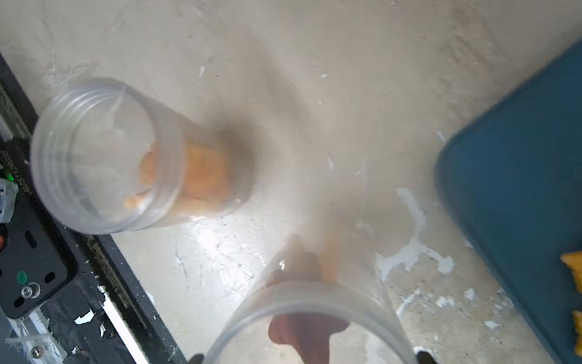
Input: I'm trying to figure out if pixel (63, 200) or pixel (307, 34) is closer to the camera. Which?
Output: pixel (63, 200)
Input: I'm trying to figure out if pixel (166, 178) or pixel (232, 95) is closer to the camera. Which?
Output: pixel (166, 178)
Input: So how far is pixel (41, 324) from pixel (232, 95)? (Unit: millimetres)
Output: 250
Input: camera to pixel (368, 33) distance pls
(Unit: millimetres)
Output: 245
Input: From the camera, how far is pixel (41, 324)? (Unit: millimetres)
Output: 261
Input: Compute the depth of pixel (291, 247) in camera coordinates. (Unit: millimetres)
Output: 240
